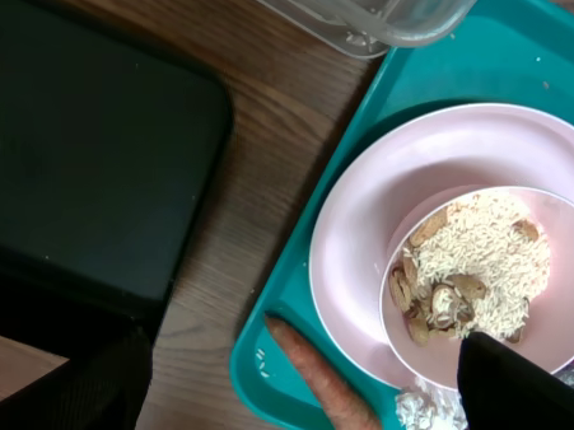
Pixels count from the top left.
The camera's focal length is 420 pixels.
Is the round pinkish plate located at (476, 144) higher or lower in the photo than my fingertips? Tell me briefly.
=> In the photo, the round pinkish plate located at (476, 144) appears higher than the fingertips.
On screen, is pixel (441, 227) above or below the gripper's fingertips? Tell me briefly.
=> Pixel (441, 227) appears above the gripper's fingertips in the frame.
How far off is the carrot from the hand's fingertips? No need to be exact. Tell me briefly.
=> My estimate: 8 in.
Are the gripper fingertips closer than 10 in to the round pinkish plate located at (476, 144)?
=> yep
